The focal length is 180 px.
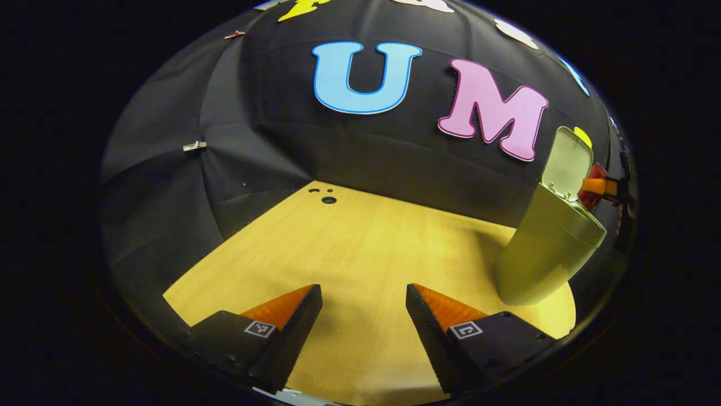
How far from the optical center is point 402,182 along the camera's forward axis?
61.3cm

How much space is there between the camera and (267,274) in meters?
0.318

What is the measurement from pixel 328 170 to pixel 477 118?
0.557m

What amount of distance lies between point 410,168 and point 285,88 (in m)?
0.545

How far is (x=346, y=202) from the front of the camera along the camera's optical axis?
25.83 inches

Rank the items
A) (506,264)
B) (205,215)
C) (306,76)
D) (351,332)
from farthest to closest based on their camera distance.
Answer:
(205,215) → (306,76) → (506,264) → (351,332)

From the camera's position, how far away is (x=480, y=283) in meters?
0.342

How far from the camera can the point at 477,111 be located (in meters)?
0.368

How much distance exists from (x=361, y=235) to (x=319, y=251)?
0.437 ft

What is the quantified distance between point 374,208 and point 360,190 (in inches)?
4.41

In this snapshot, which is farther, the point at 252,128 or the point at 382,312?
the point at 252,128

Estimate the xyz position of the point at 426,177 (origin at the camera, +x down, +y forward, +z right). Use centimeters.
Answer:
(-11.7, 57.2, 22.0)

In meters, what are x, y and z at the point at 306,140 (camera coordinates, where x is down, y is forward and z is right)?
(-0.280, 0.586, -0.199)

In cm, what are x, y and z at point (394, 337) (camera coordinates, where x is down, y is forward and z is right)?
(24.9, 22.9, 5.7)

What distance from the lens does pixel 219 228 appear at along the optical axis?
0.638 meters

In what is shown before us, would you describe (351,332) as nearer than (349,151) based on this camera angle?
Yes

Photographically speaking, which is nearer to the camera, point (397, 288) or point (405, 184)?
point (397, 288)

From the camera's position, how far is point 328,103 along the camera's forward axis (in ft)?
1.537

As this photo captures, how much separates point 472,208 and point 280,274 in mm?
666

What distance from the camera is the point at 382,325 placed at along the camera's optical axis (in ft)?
0.829

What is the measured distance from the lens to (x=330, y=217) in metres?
0.551

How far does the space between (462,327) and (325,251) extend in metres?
0.378

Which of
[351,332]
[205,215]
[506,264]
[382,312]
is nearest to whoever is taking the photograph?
[351,332]
